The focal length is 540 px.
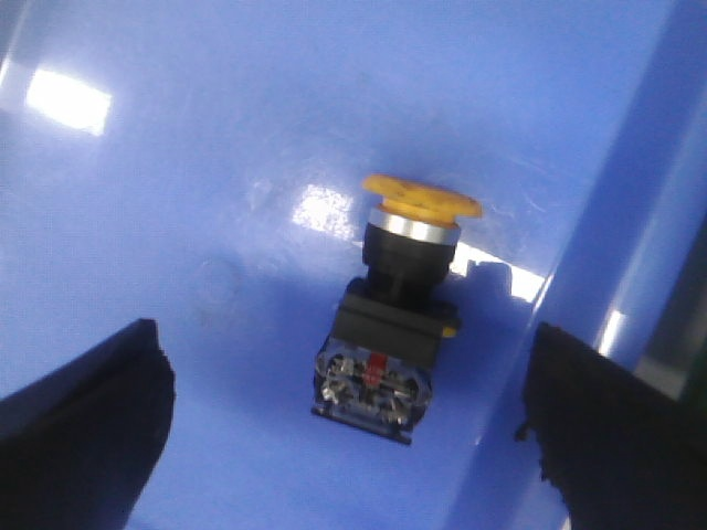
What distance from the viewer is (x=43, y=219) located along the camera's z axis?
19.4cm

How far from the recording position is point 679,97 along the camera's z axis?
13.9cm

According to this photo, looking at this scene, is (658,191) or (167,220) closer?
(658,191)

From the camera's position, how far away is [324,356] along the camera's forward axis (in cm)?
14.7

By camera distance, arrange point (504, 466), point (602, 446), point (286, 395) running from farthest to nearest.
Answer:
1. point (286, 395)
2. point (504, 466)
3. point (602, 446)

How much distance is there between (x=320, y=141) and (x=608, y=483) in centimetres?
12.9

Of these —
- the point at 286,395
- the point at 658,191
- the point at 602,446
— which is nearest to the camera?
the point at 602,446

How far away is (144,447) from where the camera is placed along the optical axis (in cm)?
9.3

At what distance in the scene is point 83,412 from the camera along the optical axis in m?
0.076

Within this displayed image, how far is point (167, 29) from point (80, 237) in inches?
3.10

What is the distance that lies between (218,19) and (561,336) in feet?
0.488

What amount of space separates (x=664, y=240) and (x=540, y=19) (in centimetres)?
7.8

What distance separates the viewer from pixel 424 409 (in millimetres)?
139

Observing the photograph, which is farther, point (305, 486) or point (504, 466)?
point (305, 486)

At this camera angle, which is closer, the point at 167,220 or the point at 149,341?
the point at 149,341

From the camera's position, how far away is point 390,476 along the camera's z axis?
0.182 meters

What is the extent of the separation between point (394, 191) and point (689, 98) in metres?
0.076

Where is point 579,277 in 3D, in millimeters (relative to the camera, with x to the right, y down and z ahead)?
(62, 10, 151)

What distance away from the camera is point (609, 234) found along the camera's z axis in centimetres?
14.5

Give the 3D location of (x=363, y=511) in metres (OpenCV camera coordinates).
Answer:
(0.003, 0.092, 0.186)

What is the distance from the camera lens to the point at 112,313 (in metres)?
0.195

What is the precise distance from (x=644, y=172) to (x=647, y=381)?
5.5cm

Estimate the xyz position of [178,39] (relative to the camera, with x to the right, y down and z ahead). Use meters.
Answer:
(-0.059, -0.068, 0.184)
